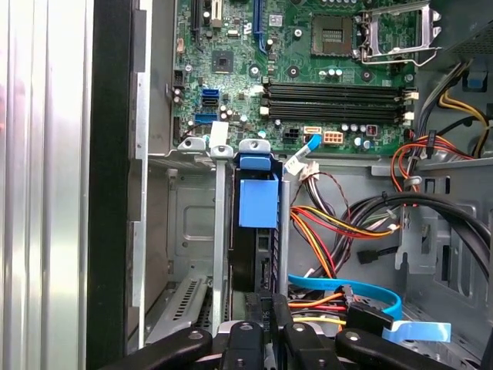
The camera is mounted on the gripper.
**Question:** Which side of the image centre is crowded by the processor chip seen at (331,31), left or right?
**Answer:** right

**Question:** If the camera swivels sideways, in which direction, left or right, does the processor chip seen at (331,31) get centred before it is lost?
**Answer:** right

